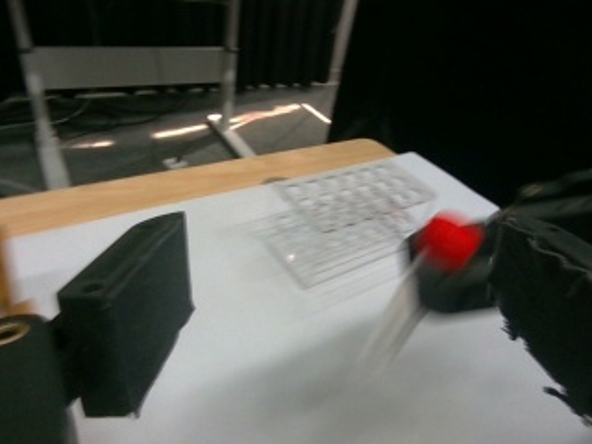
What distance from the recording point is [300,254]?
415 mm

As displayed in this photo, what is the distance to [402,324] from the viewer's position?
0.184 m

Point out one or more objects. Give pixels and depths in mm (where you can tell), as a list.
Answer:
- clear tray (346, 217)
- held tube (450, 243): 154 mm

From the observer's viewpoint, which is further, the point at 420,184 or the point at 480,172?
the point at 480,172

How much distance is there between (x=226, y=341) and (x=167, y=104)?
2.010m

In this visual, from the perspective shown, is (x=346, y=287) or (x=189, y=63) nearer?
(x=346, y=287)

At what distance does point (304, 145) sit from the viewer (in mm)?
2003

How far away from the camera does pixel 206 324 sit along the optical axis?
330 mm

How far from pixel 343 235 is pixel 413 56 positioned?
1195 mm

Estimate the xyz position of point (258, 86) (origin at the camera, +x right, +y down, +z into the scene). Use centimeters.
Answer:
(-23.0, -83.1, 245.8)

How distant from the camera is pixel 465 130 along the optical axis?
1.250 m

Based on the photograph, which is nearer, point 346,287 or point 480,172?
point 346,287

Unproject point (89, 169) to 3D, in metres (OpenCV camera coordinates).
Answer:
(-0.787, -0.202, 1.544)

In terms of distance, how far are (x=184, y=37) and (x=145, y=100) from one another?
0.376 m

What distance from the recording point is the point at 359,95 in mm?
1574

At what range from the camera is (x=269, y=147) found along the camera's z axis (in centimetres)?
191.5

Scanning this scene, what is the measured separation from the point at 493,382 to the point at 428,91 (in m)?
1.240

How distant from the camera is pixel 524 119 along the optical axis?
1.052 m
